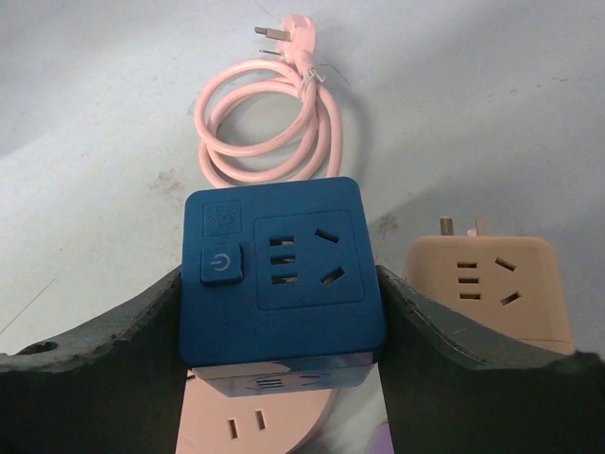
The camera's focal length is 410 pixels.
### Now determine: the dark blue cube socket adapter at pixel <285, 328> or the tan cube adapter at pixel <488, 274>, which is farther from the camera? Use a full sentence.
Between the dark blue cube socket adapter at pixel <285, 328> and the tan cube adapter at pixel <488, 274>, the greater distance from the camera belongs to the tan cube adapter.

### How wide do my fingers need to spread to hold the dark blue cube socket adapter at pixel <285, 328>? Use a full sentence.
Width-wise, the dark blue cube socket adapter at pixel <285, 328> comes in at 5.7 cm.

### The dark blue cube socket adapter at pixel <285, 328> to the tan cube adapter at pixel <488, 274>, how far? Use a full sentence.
The distance of the dark blue cube socket adapter at pixel <285, 328> from the tan cube adapter at pixel <488, 274> is about 9.2 cm.

